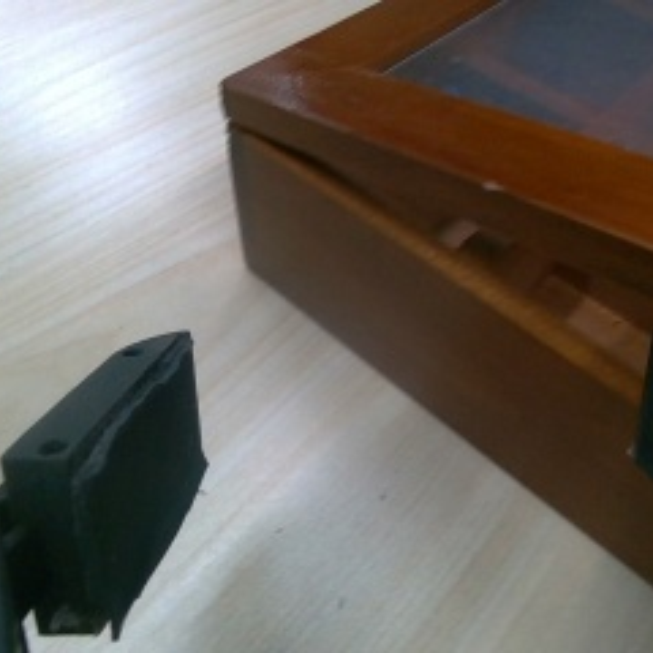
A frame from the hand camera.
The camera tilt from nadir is 34 degrees.
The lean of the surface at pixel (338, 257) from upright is 3 degrees.
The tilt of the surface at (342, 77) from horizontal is 9 degrees.
